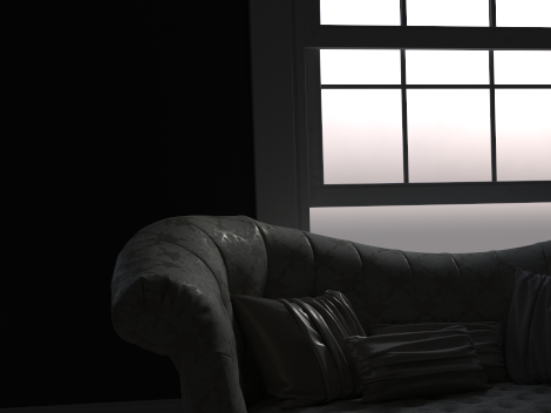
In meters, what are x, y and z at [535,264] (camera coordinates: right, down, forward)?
(1.09, 0.24, 4.27)

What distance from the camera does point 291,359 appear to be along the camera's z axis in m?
3.64

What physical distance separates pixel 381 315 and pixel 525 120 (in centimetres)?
139

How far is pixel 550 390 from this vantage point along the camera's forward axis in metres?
3.73

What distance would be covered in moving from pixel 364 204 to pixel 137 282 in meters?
1.88

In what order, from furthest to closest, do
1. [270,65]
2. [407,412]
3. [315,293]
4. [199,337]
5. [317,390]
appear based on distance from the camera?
[270,65] > [315,293] > [317,390] > [407,412] > [199,337]

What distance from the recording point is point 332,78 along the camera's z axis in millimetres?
4844

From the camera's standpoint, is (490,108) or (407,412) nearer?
(407,412)

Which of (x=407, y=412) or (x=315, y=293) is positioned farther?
(x=315, y=293)

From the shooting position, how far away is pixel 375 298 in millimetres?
4132

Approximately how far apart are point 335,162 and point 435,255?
746 mm

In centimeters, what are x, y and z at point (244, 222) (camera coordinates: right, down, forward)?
(-12, 6, 409)

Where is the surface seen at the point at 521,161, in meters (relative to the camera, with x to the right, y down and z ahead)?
(1.17, -0.22, 4.90)

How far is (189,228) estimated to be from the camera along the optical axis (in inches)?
149

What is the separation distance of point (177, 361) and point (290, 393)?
62 centimetres

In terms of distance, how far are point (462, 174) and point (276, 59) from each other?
1.02 meters

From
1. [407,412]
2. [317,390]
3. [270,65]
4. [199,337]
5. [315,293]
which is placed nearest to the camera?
[199,337]

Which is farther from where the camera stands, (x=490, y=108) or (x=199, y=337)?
(x=490, y=108)

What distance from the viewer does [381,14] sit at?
482 cm

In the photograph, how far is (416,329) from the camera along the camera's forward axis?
4.03m

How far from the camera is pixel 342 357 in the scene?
12.2 feet

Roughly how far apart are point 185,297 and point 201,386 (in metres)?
0.27

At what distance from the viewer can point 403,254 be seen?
431 centimetres
